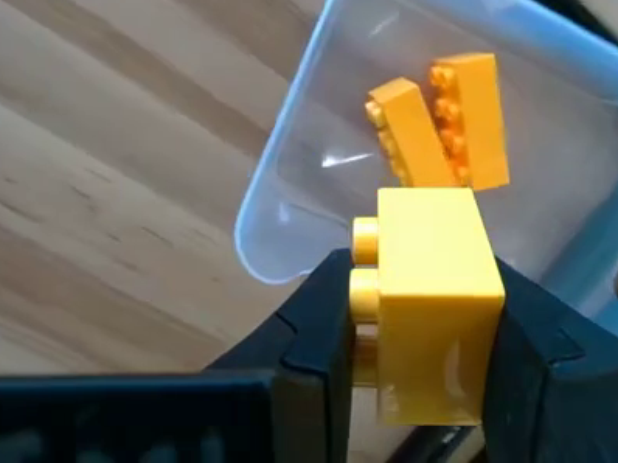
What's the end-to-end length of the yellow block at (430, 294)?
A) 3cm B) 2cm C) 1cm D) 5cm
D
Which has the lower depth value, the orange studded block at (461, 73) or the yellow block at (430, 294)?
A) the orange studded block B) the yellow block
B
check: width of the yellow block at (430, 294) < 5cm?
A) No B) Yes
B
